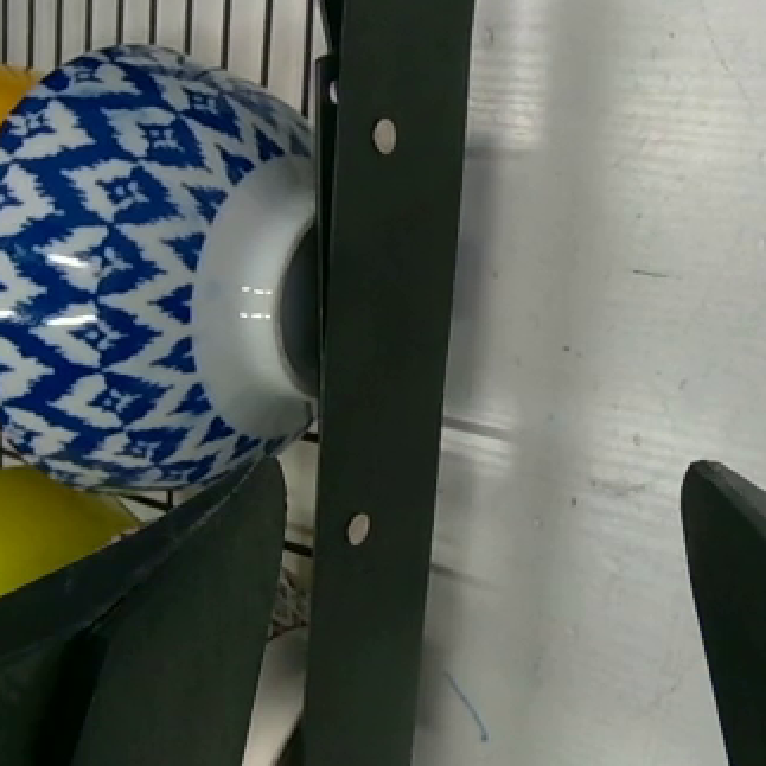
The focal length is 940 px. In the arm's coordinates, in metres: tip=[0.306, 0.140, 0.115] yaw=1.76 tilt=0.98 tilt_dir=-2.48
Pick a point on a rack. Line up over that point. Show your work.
Rack: pixel (364, 36)
Going straight down, the gripper lands at: (699, 430)
Offset right in the image: about -0.024 m
Offset up in the image: about 0.075 m
Image right, in the arm's axes = (cos(yaw), sin(yaw)) = (cos(1.76), sin(1.76)) = (-0.188, 0.982)
Image up, in the arm's axes = (-sin(yaw), cos(yaw)) = (-0.982, -0.188)
Move = offset right * image right + offset up * image up = -0.024 * (-0.188, 0.982) + 0.075 * (-0.982, -0.188) = (-0.069, -0.038) m
Goal = tip + move = (0.306, 0.140) + (-0.069, -0.038) = (0.237, 0.102) m
Distance to move = sqrt((-0.069)^2 + (-0.038)^2) = 0.079 m
Lined up before the move (within 0.02 m)? 0.079 >= 0.02, so no
